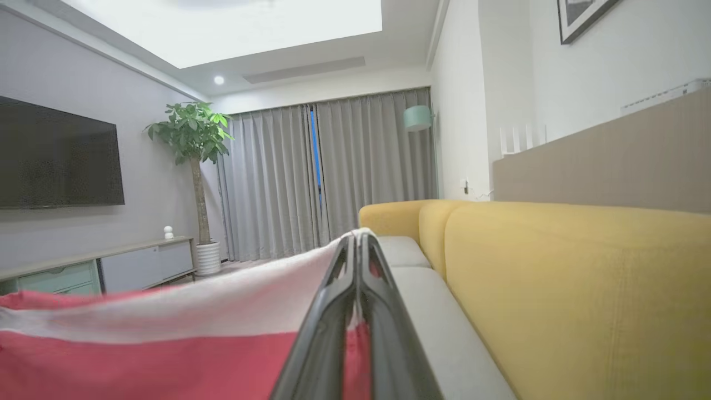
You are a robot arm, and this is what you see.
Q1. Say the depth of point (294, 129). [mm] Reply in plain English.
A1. Relative to the camera, point (294, 129) sits at a depth of 3596 mm.

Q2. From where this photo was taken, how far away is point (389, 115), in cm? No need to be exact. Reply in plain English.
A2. The estimated depth of point (389, 115) from the camera is 343 cm.

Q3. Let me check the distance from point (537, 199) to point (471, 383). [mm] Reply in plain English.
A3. The direct distance between point (537, 199) and point (471, 383) works out to 836 mm.

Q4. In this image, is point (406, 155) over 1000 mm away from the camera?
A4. Yes

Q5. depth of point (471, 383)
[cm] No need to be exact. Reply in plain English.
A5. Seen from the camera, point (471, 383) lies at a depth of 54 cm.

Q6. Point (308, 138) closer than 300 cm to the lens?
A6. No

